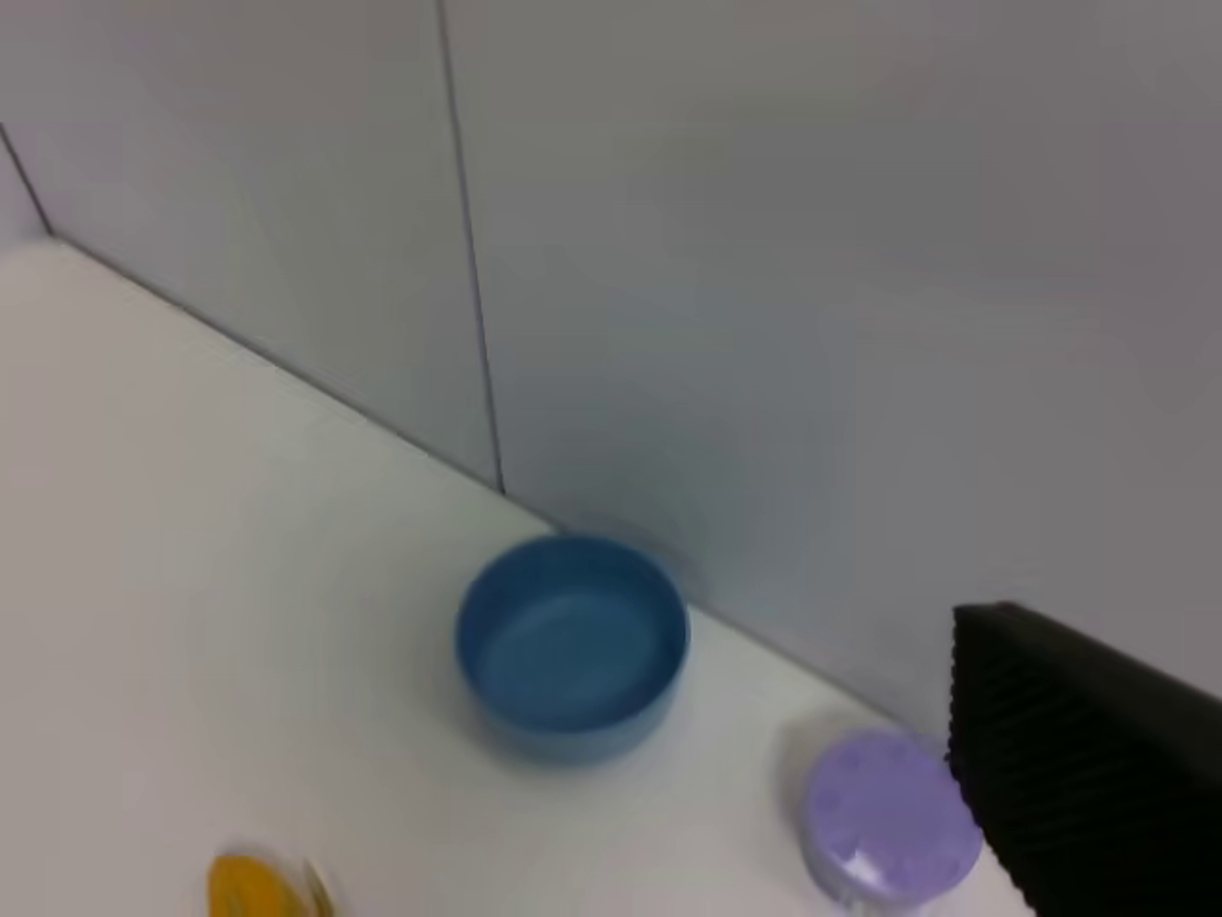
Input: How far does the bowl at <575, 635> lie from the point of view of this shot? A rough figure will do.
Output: roughly 61 centimeters
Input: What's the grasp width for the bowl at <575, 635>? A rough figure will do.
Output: roughly 11 centimeters
